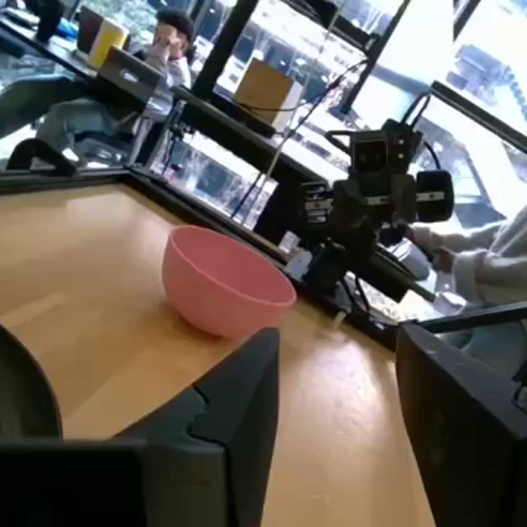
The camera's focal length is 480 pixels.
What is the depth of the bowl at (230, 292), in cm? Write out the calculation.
Actual size ≈ 13.2 cm
Edges: (164, 257), (282, 316)
Size in the image = √((282 - 164)² + (316 - 257)²) = 132 px
Distance = focal length × actual size / size in the image = 480 × 13.2 / 132 = 48.0 cm
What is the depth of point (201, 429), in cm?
6.2
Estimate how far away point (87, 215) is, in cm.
59.1
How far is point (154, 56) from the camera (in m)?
2.529
